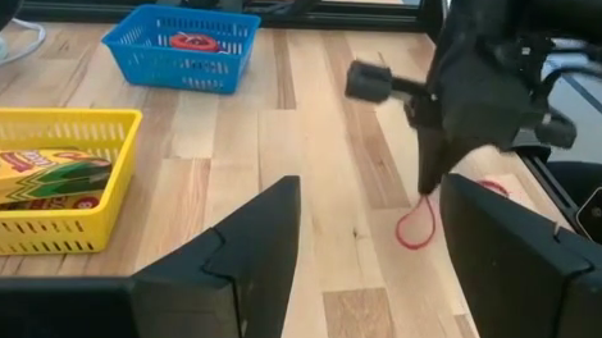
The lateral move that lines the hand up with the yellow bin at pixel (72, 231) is 7 in to the left.
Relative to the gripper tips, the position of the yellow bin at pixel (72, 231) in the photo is lower.
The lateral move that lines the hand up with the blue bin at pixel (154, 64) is 8 in to the left.
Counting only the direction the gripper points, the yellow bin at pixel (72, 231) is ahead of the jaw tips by 5 in.
